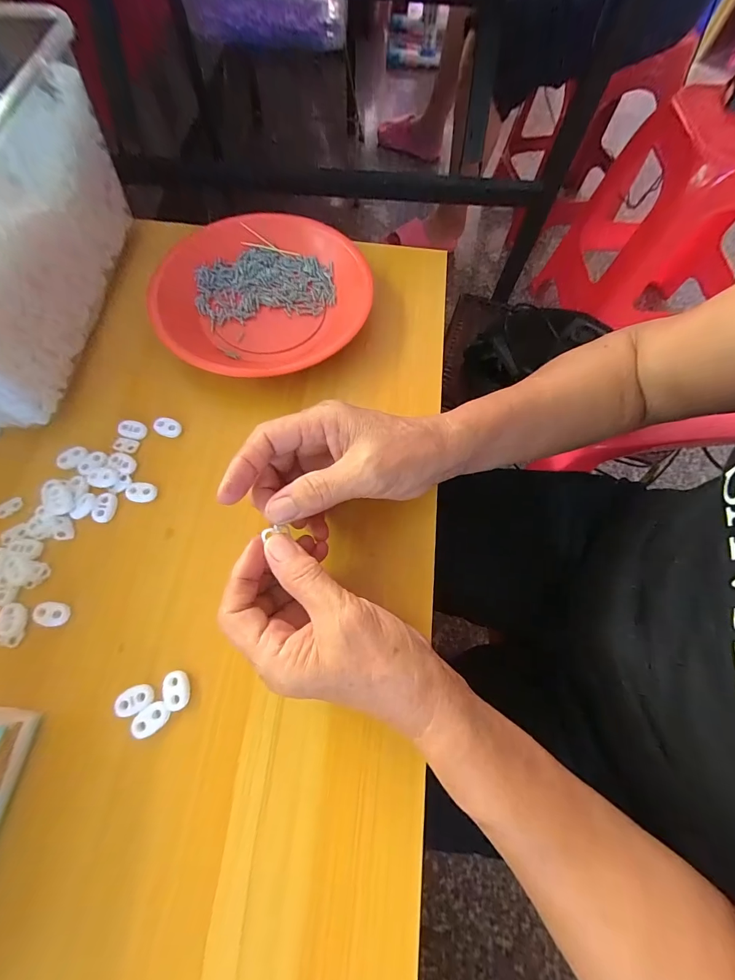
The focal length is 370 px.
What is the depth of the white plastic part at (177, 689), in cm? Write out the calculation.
Endpoints: (176, 670), (176, 712)
Physical size ~ 2.7 cm
Size in pixels = 712 - 670 = 42 px
Distance from the camera = focal length * physical size / size in pixels = 370 * 2.7 / 42 = 23.8 cm
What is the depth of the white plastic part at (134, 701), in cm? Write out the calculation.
Endpoints: (114, 714), (152, 686)
Physical size ~ 2.9 cm
Size in pixels = sqrt((152 - 114)**2 + (714 - 686)**2) = 47 px
Distance from the camera = focal length * physical size / size in pixels = 370 * 2.9 / 47 = 22.8 cm
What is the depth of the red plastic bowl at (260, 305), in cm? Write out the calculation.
Endpoints: (148, 295), (373, 295)
Physical size ~ 21.1 cm
Size in pixels = 373 - 148 = 225 px
Distance from the camera = focal length * physical size / size in pixels = 370 * 21.1 / 225 = 34.7 cm
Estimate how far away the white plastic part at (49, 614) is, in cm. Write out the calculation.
Endpoints: (31, 614), (71, 614)
Physical size ~ 2.6 cm
Size in pixels = 71 - 31 = 40 px
Distance from the camera = focal length * physical size / size in pixels = 370 * 2.6 / 40 = 24.1 cm
